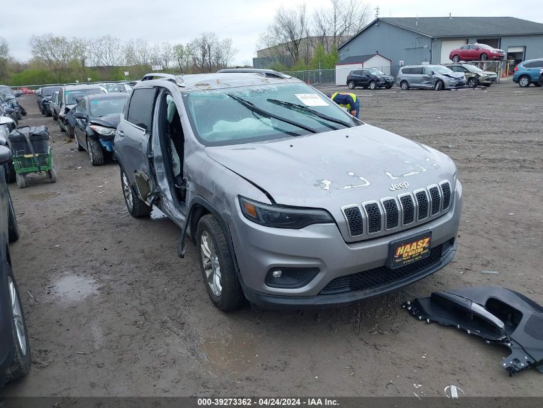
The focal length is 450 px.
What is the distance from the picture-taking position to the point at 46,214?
7099mm

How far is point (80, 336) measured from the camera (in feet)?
11.9

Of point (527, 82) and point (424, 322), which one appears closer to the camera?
point (424, 322)

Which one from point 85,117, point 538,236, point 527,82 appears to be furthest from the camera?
point 527,82

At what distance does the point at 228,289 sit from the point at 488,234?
10.8ft

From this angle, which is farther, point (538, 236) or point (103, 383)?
point (538, 236)

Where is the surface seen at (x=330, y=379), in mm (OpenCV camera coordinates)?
(390, 1165, 2961)

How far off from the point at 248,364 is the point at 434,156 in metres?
2.28

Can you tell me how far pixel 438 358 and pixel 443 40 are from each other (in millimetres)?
44640

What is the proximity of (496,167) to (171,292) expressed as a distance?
6496 mm

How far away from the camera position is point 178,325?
3685 mm

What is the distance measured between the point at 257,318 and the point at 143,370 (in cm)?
98

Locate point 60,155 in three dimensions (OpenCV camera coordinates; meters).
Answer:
(-6.05, -1.40, 12.78)

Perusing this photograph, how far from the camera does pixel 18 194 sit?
8.56 meters

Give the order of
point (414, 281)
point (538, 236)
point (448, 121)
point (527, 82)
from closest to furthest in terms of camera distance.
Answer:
1. point (414, 281)
2. point (538, 236)
3. point (448, 121)
4. point (527, 82)

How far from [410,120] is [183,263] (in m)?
11.5

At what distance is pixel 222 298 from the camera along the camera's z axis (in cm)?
358

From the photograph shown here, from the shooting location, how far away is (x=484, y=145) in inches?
393

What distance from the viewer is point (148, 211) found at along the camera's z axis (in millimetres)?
6417

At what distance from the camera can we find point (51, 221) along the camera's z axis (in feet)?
22.0

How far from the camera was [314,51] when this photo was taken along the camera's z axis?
69.4m

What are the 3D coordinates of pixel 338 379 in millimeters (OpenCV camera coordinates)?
(445, 1163, 2957)

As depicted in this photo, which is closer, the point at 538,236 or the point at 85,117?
the point at 538,236
